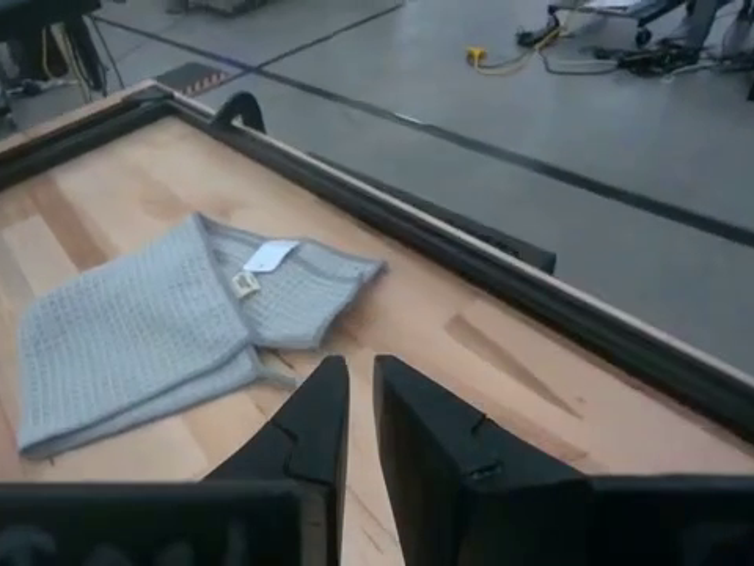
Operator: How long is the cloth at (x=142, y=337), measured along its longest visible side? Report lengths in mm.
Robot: 271mm
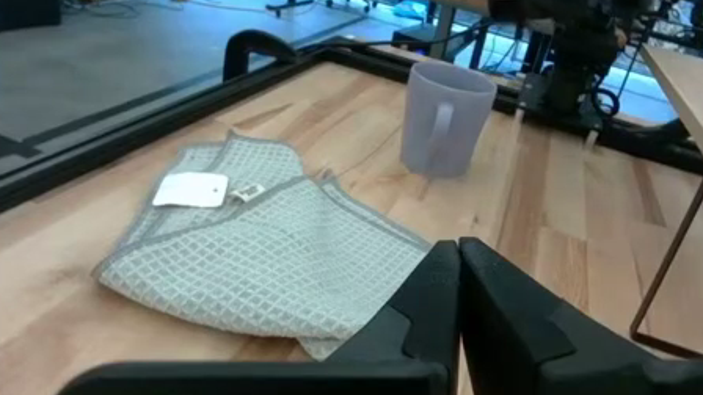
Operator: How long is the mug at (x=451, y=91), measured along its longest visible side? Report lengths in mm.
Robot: 117mm
